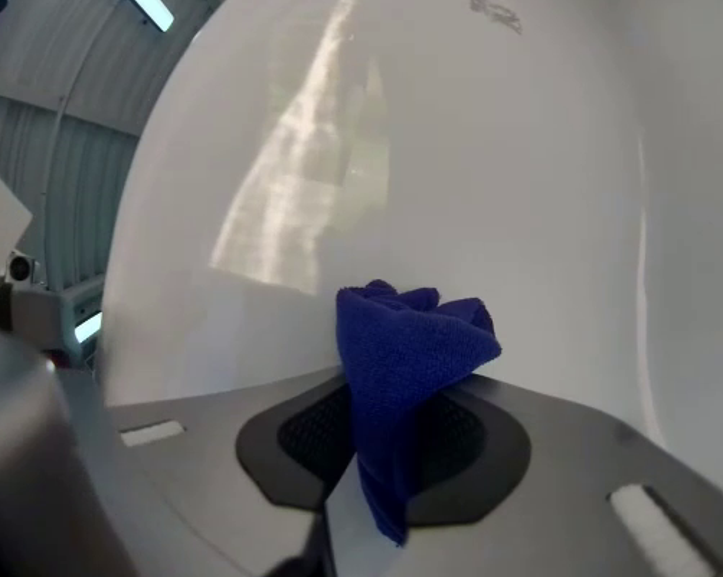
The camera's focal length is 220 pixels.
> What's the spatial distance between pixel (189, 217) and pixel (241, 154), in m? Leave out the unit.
0.060
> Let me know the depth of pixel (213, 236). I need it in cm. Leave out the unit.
14.2
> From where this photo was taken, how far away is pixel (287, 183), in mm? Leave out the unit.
143
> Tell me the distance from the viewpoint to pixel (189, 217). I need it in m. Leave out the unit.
0.136
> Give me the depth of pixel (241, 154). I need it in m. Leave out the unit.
0.134
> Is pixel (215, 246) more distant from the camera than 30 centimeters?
No.
